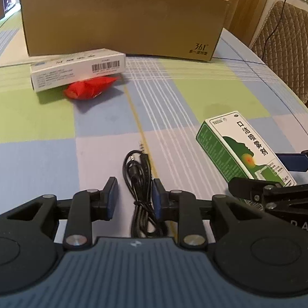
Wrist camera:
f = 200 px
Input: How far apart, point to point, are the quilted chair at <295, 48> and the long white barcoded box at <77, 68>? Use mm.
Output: 892mm.
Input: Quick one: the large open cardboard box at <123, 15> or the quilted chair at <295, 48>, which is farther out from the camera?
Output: The quilted chair.
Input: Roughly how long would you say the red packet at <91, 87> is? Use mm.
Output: 58mm.
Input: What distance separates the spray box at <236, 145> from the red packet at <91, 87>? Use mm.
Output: 168mm.
